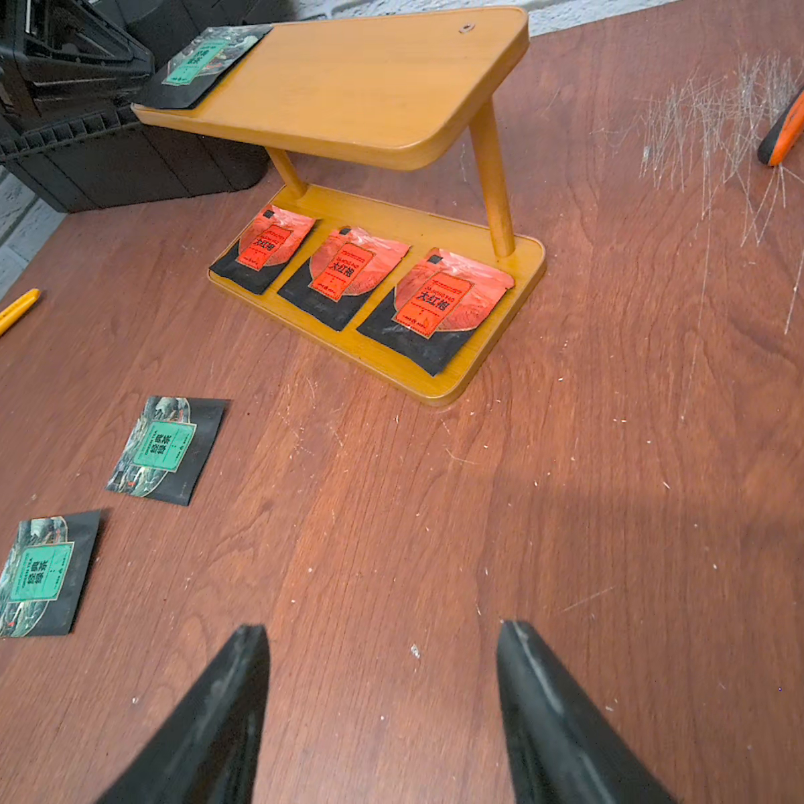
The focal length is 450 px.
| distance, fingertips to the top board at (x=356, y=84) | 0.24m. |
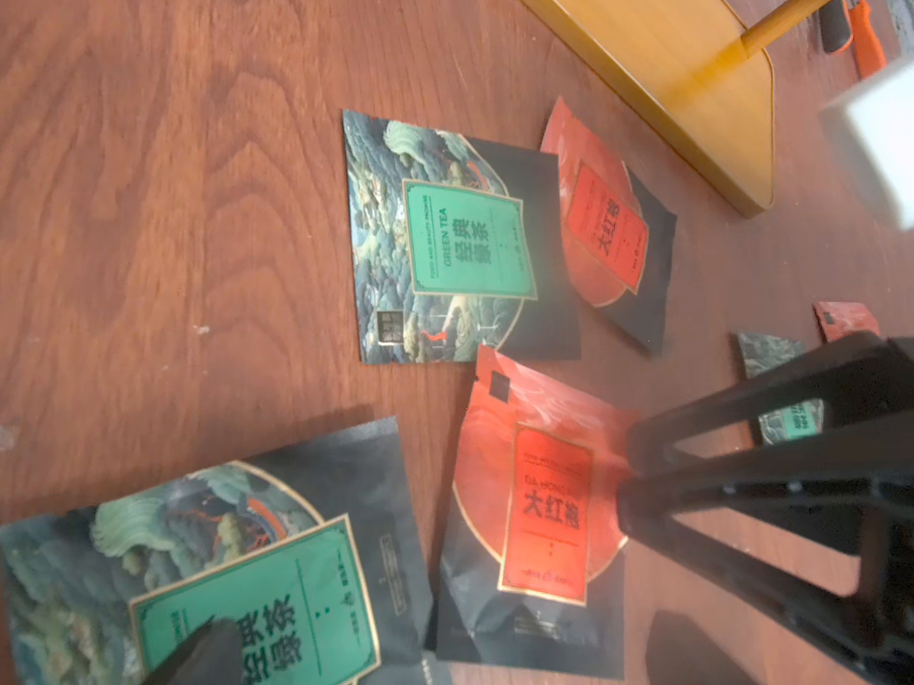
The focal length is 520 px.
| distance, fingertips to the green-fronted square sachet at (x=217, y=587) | 0.06m. |
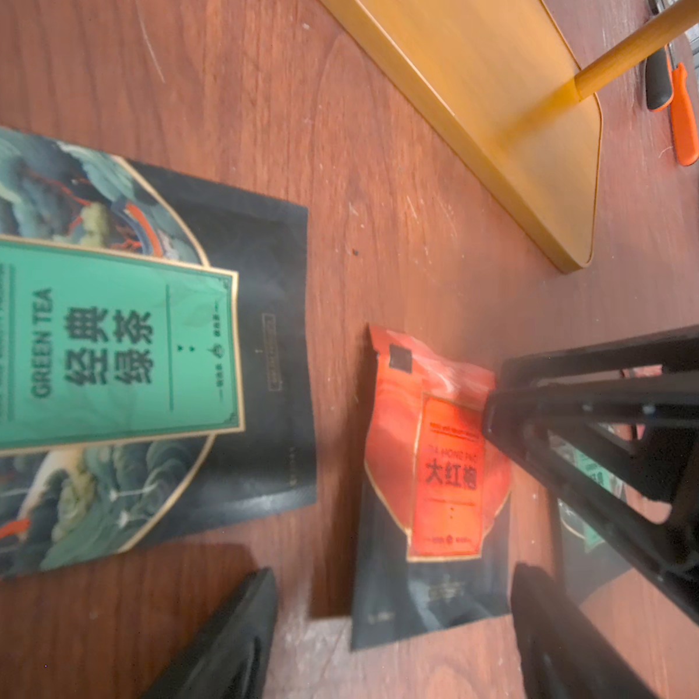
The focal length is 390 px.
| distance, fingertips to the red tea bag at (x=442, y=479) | 0.04m. |
